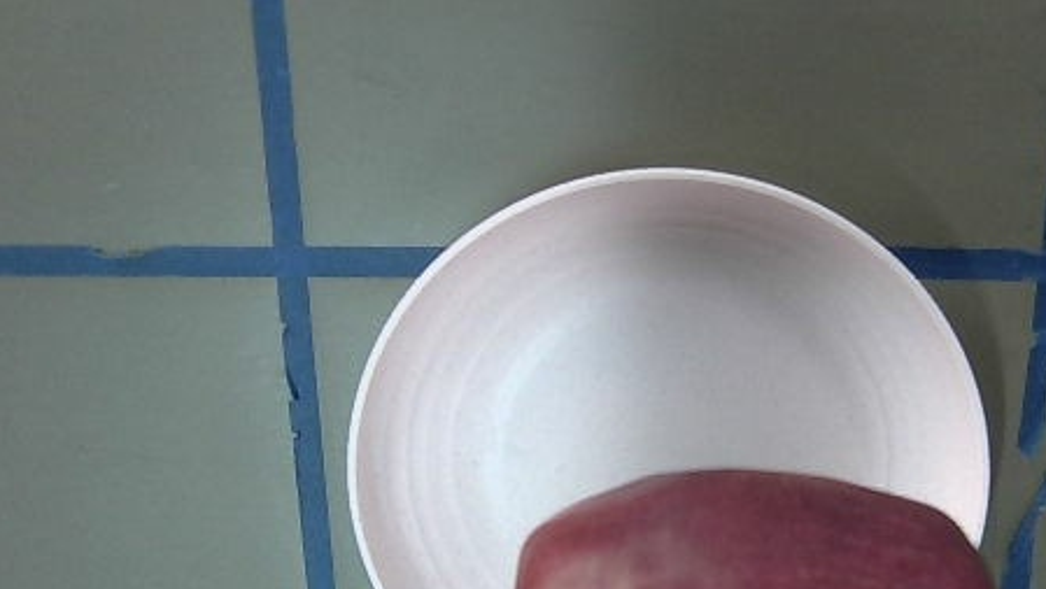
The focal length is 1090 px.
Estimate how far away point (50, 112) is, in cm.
33.6
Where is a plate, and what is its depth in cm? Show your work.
Pixel: (639, 322)
Opposite edges: (347, 472), (942, 317)
Size in the image = sqrt((942 - 347)^2 + (472 - 317)^2) = 615 px
Real size ≈ 18.5 cm
Depth = focal length * real size / size in the image = 1090 * 18.5 / 615 = 32.8 cm
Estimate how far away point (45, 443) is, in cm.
36.9
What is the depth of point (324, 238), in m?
0.34
